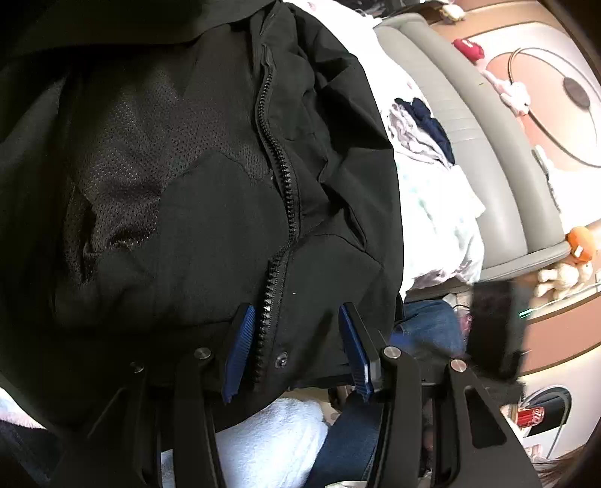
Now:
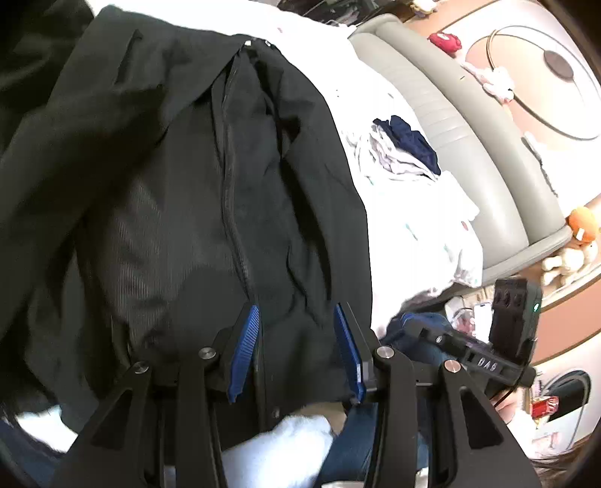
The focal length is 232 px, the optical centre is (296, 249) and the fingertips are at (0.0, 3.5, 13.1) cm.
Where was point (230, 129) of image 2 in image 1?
[268, 51]
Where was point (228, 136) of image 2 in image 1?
[266, 55]
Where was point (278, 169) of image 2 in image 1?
[313, 100]
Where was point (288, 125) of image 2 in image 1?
[326, 68]
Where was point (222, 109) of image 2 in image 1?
[260, 36]
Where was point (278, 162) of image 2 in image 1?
[314, 94]
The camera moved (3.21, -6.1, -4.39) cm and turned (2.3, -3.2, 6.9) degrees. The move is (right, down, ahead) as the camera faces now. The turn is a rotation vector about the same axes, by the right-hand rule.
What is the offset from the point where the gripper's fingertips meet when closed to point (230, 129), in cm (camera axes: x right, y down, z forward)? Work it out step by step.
Same point in image 1: (268, 51)
Lens distortion: too large to triangulate
Estimated depth ~ 22.7 cm
Right of the camera ~ -7.3 cm
Down from the camera ~ -13.5 cm
Offset = (right, down, depth) - fingertips = (-7.3, -13.5, 22.7) - (0.0, 3.5, 13.1) = (-7.3, -17.0, 9.6) cm
Between the fingers? no
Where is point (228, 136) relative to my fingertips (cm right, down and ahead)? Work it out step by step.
Same point in image 1: (266, 55)
Lens distortion: too large to triangulate
Estimated depth ~ 22.4 cm
Right of the camera ~ -7.3 cm
Down from the camera ~ -12.4 cm
Offset = (right, down, depth) - fingertips = (-7.3, -12.4, 22.4) - (0.0, 3.5, 13.1) = (-7.3, -15.9, 9.3) cm
Between the fingers? no
